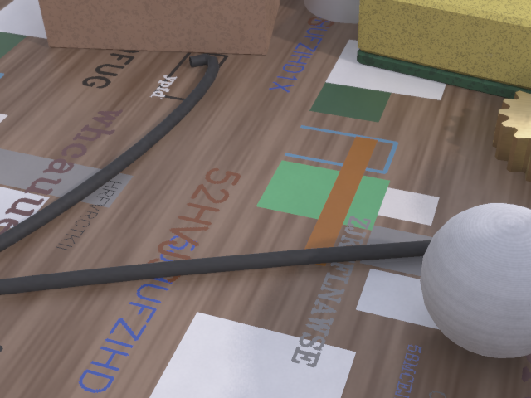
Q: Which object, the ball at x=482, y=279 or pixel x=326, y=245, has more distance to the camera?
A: pixel x=326, y=245
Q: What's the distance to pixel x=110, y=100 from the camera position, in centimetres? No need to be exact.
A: 34
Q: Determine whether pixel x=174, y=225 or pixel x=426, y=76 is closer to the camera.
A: pixel x=174, y=225
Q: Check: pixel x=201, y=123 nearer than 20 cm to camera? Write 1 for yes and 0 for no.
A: 0
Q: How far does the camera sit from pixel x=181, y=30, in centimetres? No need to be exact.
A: 36
